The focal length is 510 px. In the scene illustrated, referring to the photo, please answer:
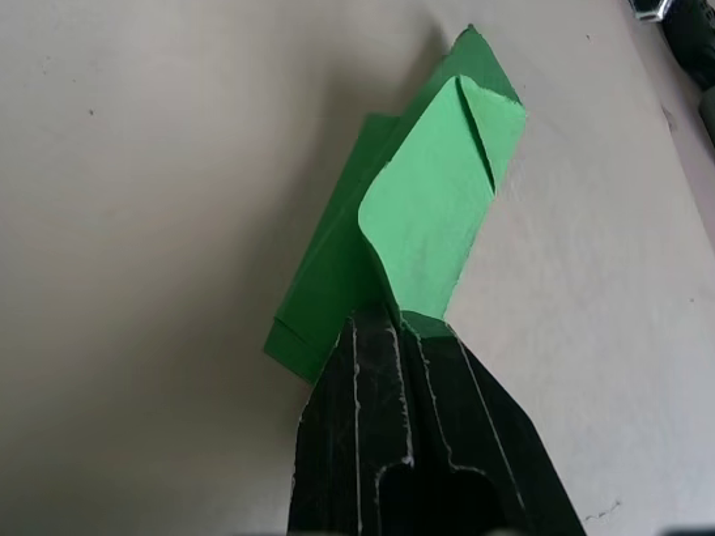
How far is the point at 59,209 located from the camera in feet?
0.267

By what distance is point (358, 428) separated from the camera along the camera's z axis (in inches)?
2.45

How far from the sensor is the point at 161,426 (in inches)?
3.14

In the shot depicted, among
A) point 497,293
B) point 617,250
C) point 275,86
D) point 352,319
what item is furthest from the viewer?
point 617,250

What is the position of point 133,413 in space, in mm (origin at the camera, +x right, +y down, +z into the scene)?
(-34, 22, 78)

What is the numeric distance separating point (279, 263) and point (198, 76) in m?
0.044

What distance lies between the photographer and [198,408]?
84 mm

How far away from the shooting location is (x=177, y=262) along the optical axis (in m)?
0.091

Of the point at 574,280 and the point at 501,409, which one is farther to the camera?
the point at 574,280

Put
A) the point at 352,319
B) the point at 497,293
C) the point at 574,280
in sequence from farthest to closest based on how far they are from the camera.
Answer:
the point at 574,280, the point at 497,293, the point at 352,319

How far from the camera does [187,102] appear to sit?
103mm

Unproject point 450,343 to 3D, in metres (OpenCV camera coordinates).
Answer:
(0.014, 0.012, 0.079)

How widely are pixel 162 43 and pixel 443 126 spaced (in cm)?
7.1

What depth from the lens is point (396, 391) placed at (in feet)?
0.224

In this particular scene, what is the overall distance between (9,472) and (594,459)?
0.461 ft

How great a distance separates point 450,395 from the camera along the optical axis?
68 mm

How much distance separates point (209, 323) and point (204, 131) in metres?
0.040

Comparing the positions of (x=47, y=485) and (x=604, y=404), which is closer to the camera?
(x=47, y=485)

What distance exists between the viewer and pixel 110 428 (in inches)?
2.98

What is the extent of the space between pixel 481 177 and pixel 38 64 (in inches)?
4.21

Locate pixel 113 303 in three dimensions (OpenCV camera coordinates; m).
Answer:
(-0.039, 0.006, 0.082)

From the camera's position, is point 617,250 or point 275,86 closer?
point 275,86
